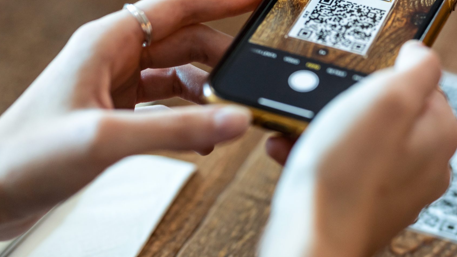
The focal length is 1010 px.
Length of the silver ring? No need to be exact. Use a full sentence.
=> Taking its longest dimension, the silver ring measures about 0.02 meters.
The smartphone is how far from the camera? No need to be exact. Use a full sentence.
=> The estimated depth of the smartphone from the camera is 0.48 meters.
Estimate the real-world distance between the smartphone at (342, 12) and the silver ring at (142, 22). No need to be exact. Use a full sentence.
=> The 3D distance between the smartphone at (342, 12) and the silver ring at (142, 22) comes to 0.09 meters.
